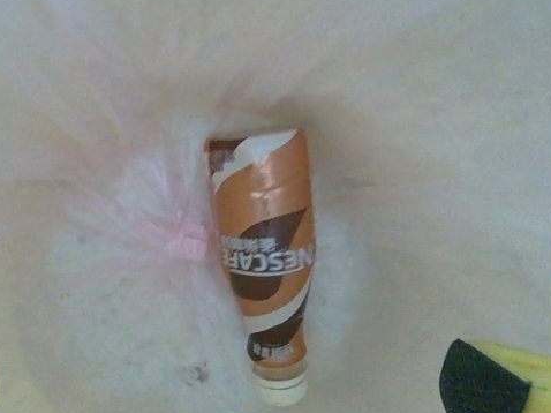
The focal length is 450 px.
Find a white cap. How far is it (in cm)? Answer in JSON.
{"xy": [286, 391], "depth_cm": 27.8}
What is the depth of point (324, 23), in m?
0.281
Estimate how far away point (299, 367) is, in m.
0.270
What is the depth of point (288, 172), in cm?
23.2
